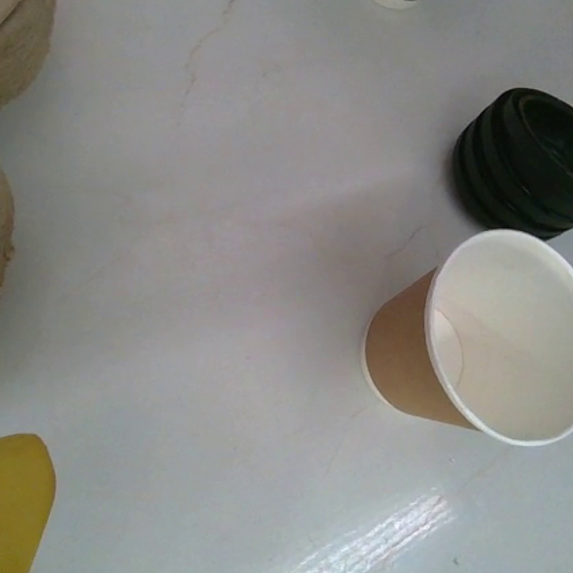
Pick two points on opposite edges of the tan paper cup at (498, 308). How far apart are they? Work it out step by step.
Physical size ≈ 8.6 cm
Edge pixels: (464, 425), (521, 232)
Size in pixels = √((521 - 464)² + (425 - 232)²) = 201 px
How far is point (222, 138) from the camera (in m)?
0.294
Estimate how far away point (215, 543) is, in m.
0.240
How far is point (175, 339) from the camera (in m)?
0.258
